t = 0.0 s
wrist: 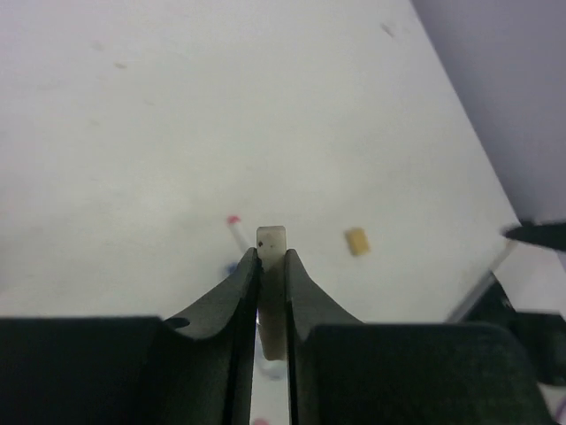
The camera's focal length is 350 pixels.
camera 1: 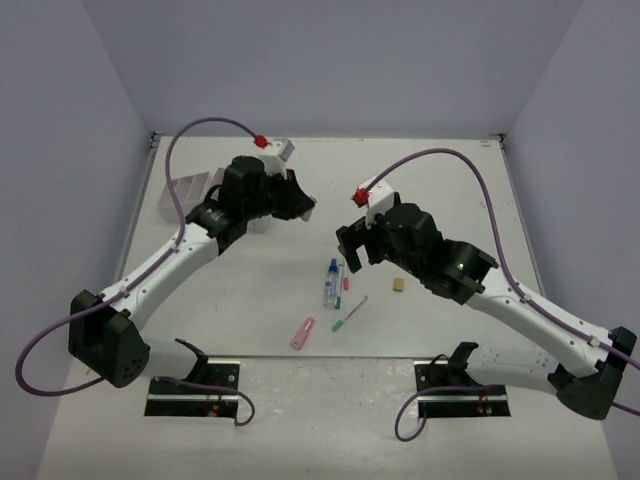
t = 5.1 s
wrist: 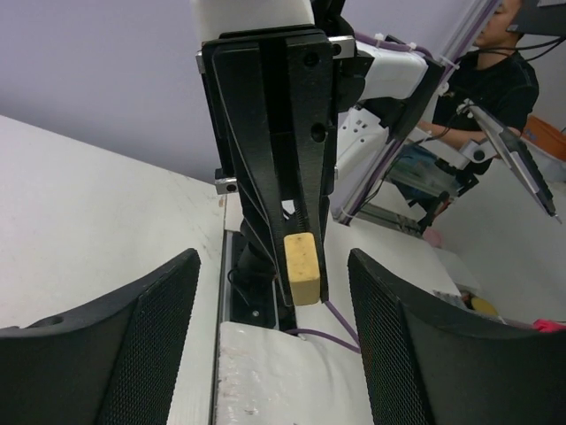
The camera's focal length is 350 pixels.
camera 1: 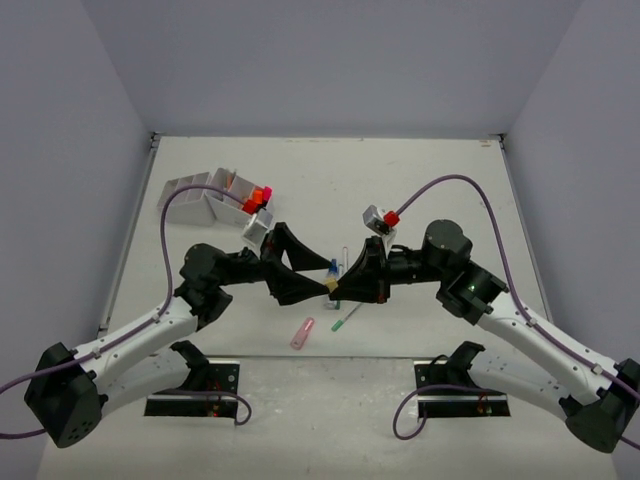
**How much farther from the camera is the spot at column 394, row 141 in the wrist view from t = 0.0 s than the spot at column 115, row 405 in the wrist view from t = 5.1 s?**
45.1 centimetres

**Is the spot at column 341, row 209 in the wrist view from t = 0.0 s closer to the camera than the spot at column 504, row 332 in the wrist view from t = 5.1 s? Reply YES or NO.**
NO

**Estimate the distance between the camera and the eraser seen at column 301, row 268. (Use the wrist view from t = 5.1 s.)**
15.3 centimetres

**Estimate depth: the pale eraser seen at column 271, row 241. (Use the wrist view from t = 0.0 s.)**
14.0 centimetres

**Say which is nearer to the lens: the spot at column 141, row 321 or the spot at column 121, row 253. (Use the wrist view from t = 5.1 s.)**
The spot at column 141, row 321

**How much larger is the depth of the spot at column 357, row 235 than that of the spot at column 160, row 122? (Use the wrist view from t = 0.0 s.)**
8.4 centimetres

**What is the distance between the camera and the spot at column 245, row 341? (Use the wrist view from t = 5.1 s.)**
47.2 centimetres

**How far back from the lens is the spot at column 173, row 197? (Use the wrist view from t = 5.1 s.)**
65.8 centimetres

